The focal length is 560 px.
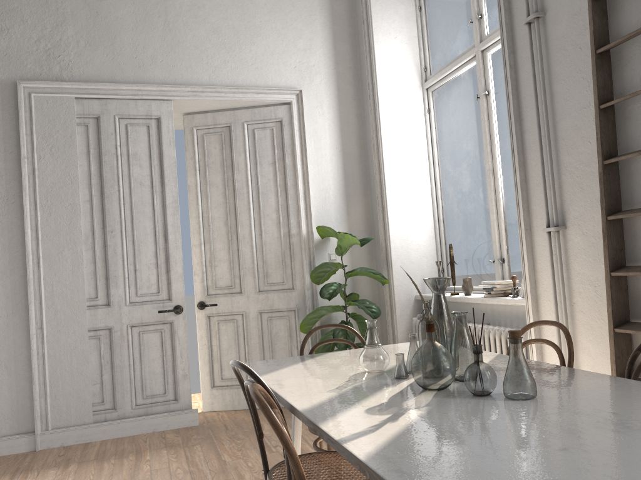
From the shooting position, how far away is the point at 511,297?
379 centimetres

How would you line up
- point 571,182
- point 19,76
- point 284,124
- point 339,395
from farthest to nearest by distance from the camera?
point 284,124, point 19,76, point 571,182, point 339,395

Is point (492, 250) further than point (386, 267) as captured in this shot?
No

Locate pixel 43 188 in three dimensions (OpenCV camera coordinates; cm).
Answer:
(-224, -46, 448)

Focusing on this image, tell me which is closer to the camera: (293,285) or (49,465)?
(49,465)

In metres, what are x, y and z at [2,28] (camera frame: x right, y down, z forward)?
(-2.56, -1.74, 4.47)

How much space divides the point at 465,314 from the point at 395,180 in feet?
10.2

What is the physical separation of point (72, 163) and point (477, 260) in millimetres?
3430

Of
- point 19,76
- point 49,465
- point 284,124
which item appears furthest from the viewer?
point 284,124

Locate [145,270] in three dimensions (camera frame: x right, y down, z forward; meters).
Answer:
(-1.49, 0.22, 4.72)

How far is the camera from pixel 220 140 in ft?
17.3

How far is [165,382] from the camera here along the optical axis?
15.4 feet

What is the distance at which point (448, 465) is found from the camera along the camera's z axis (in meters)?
1.22

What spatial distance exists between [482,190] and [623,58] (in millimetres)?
1983

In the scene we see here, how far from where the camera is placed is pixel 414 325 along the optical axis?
4.85m

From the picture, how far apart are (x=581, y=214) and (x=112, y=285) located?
3573mm

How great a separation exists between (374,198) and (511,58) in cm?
221

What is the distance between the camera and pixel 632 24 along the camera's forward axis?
2473mm

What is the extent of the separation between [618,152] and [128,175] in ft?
12.2

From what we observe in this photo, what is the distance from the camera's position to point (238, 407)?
5123 mm

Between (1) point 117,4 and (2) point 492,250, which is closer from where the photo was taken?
(2) point 492,250

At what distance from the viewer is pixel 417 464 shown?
124 cm

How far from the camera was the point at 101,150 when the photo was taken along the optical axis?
15.3 ft
